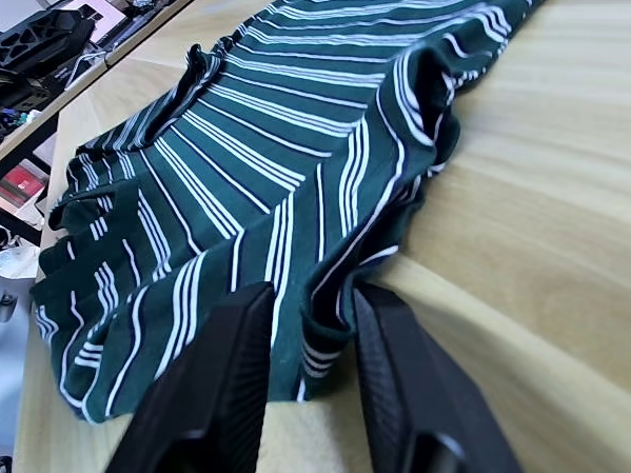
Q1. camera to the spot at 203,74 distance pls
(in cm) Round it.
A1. Roughly 34 cm.

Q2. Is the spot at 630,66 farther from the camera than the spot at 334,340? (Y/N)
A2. Y.

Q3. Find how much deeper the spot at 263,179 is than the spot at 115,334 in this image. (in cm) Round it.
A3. Roughly 3 cm.

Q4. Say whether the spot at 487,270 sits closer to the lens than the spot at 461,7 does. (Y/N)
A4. Y.

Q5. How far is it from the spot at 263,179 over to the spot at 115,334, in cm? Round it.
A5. Roughly 10 cm.

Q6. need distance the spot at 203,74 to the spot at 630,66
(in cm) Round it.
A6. Roughly 34 cm.

